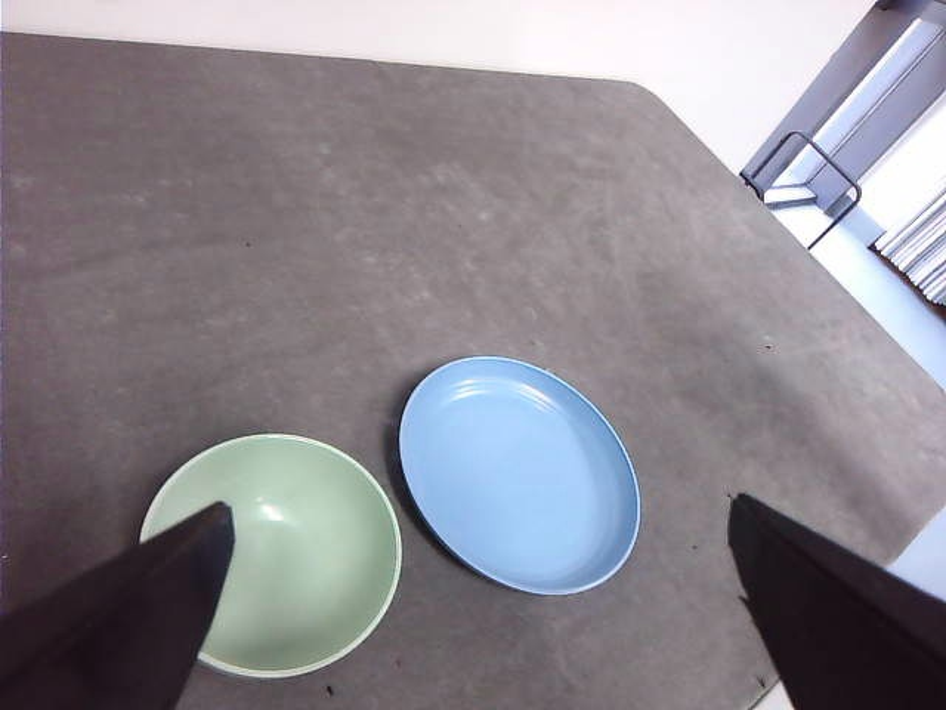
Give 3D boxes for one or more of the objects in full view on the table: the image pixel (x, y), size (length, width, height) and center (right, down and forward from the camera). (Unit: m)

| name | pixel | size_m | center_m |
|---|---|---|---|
| blue plate | [518, 474] | [0.196, 0.182, 0.021] | [0.037, 0.088, 0.523] |

